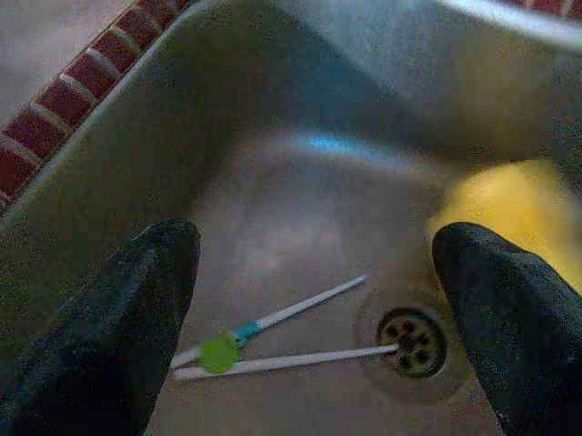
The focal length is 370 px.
What gripper opening do I need for the drain at pixel (406, 327) in centimetres?
4.8 centimeters
Tell me the distance from the camera to the drain at pixel (406, 327). Use centimetres.
26.3 centimeters
